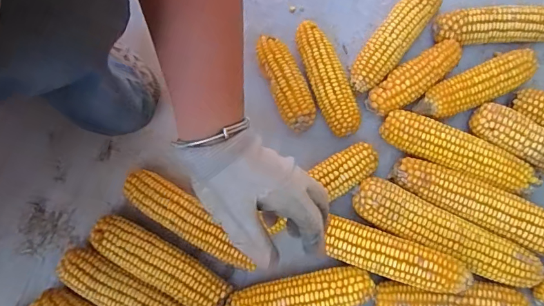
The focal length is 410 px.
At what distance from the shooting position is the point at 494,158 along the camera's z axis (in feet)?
1.398

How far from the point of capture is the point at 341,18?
1.742ft

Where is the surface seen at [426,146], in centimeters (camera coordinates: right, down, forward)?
(17.2, -0.7, 44.3)

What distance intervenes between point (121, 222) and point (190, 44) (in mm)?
251

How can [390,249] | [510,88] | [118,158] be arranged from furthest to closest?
[118,158] > [510,88] > [390,249]

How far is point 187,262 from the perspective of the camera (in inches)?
18.14

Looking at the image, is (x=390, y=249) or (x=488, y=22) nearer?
(x=390, y=249)

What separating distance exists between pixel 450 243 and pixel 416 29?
0.254 meters

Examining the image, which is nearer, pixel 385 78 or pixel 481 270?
pixel 481 270

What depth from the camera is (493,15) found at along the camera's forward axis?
0.461 m

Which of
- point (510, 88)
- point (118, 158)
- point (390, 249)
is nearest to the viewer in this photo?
point (390, 249)

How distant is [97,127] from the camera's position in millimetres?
482

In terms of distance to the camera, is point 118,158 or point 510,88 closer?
point 510,88

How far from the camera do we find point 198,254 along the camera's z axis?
0.485 m

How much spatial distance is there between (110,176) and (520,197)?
48.4 centimetres

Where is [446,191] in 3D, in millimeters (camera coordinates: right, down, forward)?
(188, 42, 427)

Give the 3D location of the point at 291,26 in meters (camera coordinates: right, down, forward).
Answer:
(0.026, -0.166, 0.543)

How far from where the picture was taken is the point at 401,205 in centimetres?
42.4

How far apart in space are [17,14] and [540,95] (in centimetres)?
48.4

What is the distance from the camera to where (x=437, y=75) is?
1.521ft

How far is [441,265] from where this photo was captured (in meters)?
0.392

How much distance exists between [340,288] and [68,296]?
0.294 meters

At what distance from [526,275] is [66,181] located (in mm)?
540
